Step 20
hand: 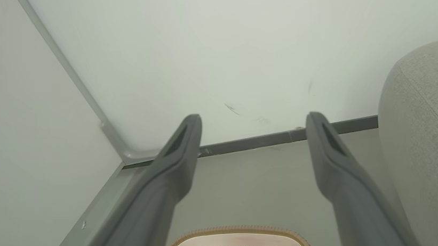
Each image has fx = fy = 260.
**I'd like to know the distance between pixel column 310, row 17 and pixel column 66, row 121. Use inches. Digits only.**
32.4

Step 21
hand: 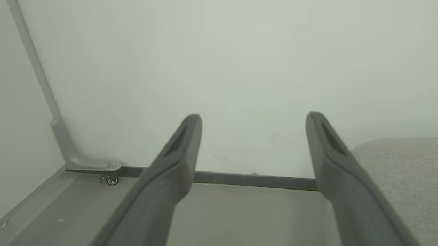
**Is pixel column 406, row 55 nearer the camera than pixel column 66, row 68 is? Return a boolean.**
True

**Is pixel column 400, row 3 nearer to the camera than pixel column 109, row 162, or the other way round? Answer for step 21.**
pixel column 400, row 3

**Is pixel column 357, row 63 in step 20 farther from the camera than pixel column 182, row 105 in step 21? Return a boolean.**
False

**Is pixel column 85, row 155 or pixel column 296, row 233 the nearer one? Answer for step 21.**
pixel column 296, row 233

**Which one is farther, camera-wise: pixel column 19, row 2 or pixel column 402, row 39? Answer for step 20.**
pixel column 19, row 2

